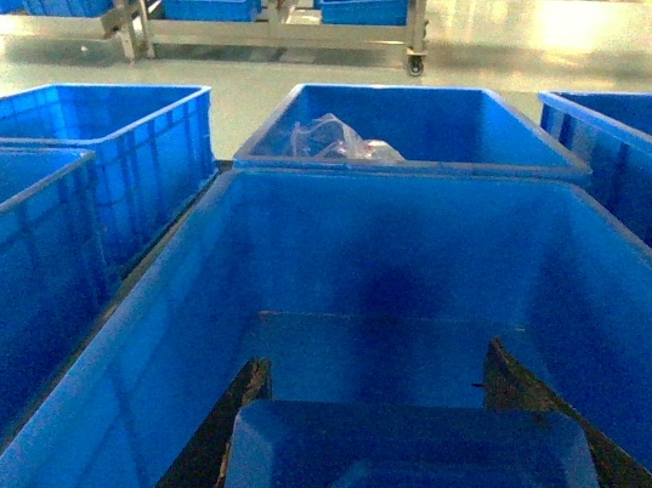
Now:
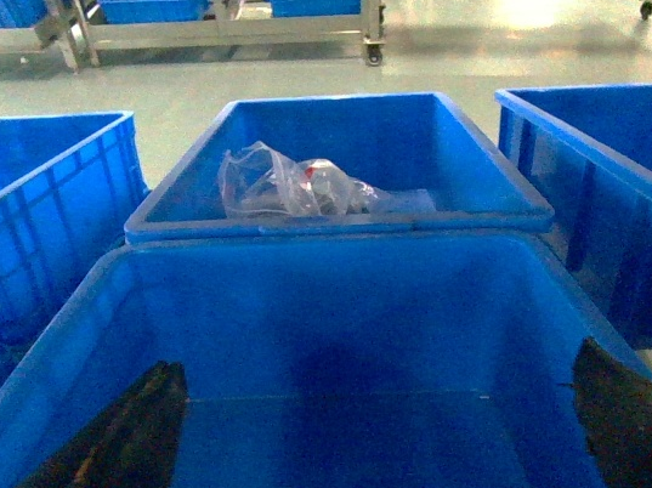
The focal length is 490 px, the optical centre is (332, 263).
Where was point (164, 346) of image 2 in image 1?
[255, 259]
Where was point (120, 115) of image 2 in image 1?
[199, 89]
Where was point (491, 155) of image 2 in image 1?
[536, 131]
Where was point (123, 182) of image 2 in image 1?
[198, 147]
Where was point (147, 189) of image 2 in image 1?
[214, 157]
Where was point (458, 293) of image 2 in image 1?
[507, 231]
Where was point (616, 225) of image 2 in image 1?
[644, 195]
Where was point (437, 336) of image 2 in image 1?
[485, 270]
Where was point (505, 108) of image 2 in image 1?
[547, 106]
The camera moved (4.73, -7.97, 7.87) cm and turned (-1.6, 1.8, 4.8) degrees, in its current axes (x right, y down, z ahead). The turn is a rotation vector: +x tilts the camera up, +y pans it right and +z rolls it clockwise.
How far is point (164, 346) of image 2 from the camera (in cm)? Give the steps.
In image 1: (255, 259)
Lens distortion: small
With the camera's turn undone = (255, 259) rotated by (1.6, -1.8, -4.8) degrees = (238, 252)
Disparity in y = 252 − 346 = -94 px
Pixels from centre = 252 − 263 = -11 px
Depth = (focal length × move down − pixels from centre × move ahead) ÷ disparity = (490 × (-7.97) − (-11) × 7.87) ÷ (-94) = (-3905.3 − (-86.57)) ÷ (-94) = -3818.73 ÷ (-94) = 40.6 cm
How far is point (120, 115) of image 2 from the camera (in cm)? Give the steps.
In image 1: (199, 89)
Lens distortion: small
With the camera's turn undone = (199, 89) rotated by (1.6, -1.8, -4.8) degrees = (166, 84)
Disparity in x = 166 − 120 = 46 px
Pixels from centre = 166 − 332 = -166 px
Depth = (focal length × move right − pixels from centre × move ahead) ÷ disparity = (490 × 4.73 − (-166) × 7.87) ÷ 46 = (2317.7 − (-1306.42)) ÷ 46 = 3624.12 ÷ 46 = 78.8 cm
